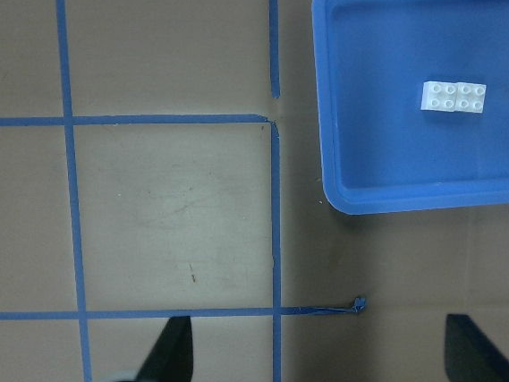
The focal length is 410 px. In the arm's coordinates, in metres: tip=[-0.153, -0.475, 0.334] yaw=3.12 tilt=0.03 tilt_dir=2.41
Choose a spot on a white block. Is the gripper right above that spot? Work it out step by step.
White block: at (440, 95)
Spot straight below the gripper: (293, 183)
Offset right in the image ≈ 0.166 m
Offset up in the image ≈ 0.102 m
Image right, in the arm's axes = (cos(yaw), sin(yaw)) = (cos(3.12), sin(3.12)) = (-1.000, 0.022)
Image up, in the arm's axes = (-sin(yaw), cos(yaw)) = (-0.022, -1.000)
Move = offset right * image right + offset up * image up = 0.166 * (-1.000, 0.022) + 0.102 * (-0.022, -1.000) = (-0.168, -0.098) m
Goal = tip + move = (-0.153, -0.475) + (-0.168, -0.098) = (-0.321, -0.573) m
Distance to move = sqrt((-0.168)^2 + (-0.098)^2) = 0.194 m
Lined up (within 0.02 m)? 0.194 >= 0.02, so no
